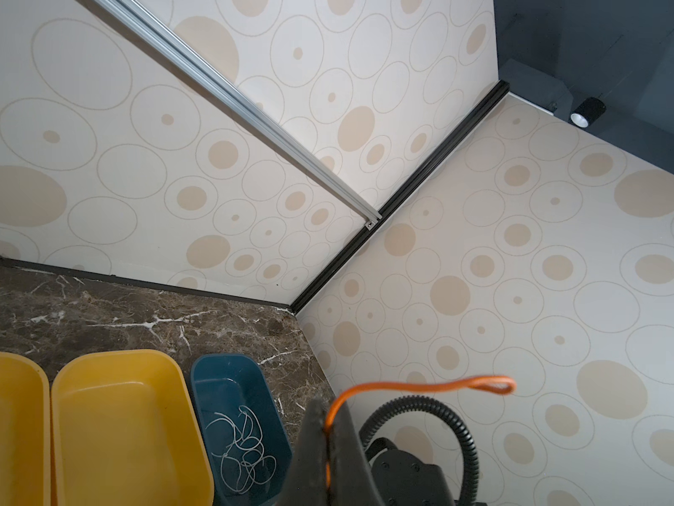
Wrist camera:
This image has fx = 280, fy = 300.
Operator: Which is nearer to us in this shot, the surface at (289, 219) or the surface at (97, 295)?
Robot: The surface at (97, 295)
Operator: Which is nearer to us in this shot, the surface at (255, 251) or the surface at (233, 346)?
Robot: The surface at (233, 346)
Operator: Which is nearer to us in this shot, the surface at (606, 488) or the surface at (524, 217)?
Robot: The surface at (606, 488)
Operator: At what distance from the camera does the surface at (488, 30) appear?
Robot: About 0.69 m
